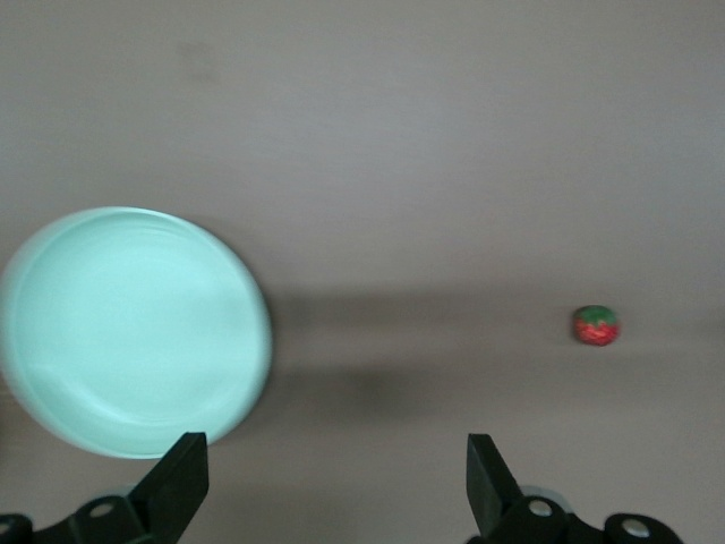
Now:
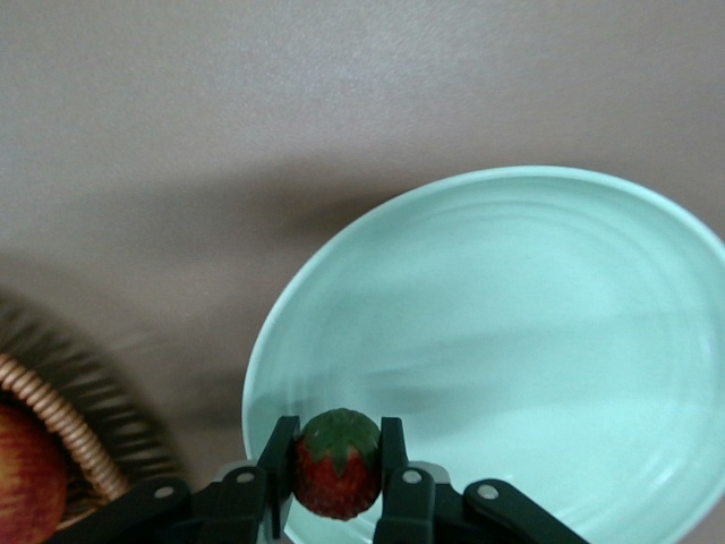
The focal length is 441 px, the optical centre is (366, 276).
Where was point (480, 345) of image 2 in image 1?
[146, 300]
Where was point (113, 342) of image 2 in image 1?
out of view
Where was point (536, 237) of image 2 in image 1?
[171, 247]
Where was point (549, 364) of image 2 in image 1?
[182, 316]
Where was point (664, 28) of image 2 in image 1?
[229, 163]
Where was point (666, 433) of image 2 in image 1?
[239, 364]
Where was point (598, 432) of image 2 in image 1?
[209, 361]
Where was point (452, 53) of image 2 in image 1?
[137, 160]
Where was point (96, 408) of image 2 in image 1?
out of view
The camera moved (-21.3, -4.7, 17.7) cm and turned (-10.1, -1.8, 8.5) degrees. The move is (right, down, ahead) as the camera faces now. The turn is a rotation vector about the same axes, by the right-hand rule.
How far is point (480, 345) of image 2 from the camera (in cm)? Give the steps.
Match in image 1: (146, 300)
Lens distortion: small
Corrected for the turn = (146, 300) rotated by (10.1, 1.8, -8.5) degrees = (163, 253)
Parallax in x = 163 - 480 = -317 px
Pixels from centre = 163 - 366 = -203 px
Depth = (focal length * move right - pixels from centre * move ahead) / parallax = (441 * (-21.3) - (-203) * 17.7) / (-317) = (-9393.3 - (-3593.1)) / (-317) = -5800.2 / (-317) = 18.3 cm
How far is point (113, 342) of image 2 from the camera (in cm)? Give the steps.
Match in image 1: out of view, so can't triangulate
Depth by eye ~ 18.0 cm
